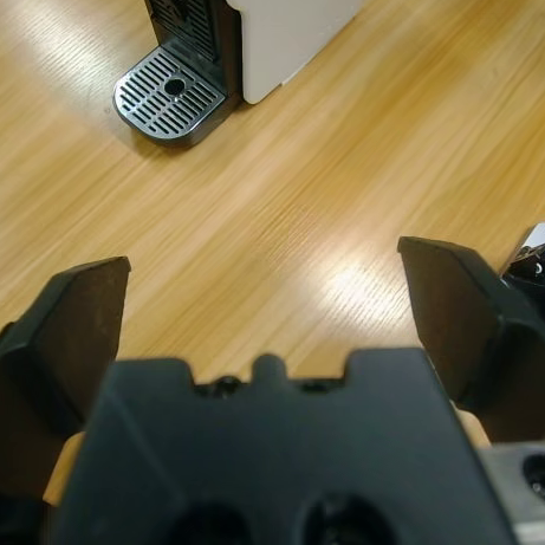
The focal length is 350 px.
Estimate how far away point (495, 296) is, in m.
0.081
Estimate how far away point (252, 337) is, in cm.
29.1
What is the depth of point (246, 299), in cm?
29.8
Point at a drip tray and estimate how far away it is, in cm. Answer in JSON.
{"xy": [162, 96], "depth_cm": 31.2}
